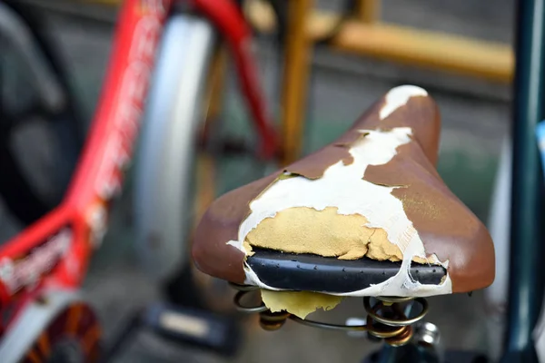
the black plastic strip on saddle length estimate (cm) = 13.0
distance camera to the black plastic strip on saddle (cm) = 64.7
